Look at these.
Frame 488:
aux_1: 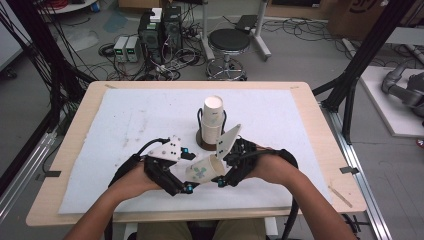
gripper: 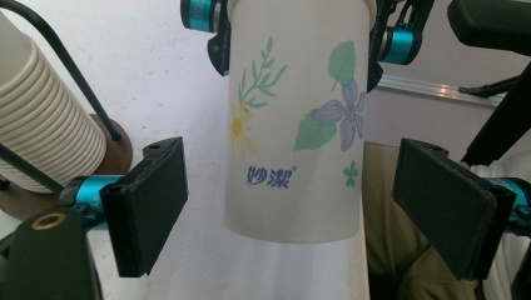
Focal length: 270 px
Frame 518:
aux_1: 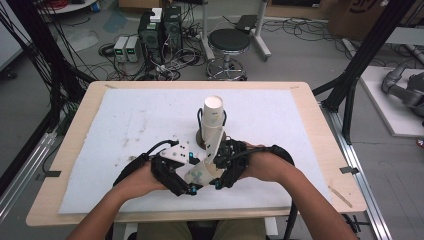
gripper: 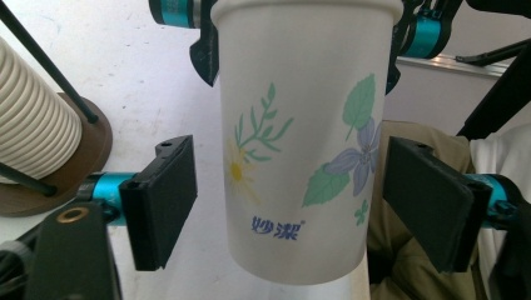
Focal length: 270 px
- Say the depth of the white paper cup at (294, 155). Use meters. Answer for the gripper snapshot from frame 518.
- 0.058m
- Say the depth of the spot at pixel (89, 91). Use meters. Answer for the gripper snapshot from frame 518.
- 0.251m
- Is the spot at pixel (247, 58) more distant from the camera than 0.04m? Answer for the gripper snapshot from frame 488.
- yep
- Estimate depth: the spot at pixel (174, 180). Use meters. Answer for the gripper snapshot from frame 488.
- 0.111m
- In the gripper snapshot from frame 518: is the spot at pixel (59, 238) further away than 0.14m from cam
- nope
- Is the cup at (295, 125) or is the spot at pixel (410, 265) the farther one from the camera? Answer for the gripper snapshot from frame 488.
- the spot at pixel (410, 265)
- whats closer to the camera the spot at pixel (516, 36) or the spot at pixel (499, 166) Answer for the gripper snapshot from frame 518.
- the spot at pixel (499, 166)
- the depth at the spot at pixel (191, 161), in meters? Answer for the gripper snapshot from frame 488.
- 0.248m
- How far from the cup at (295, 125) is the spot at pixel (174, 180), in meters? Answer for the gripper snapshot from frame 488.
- 0.064m
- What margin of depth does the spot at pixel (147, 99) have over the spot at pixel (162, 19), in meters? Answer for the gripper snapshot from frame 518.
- 0.169m
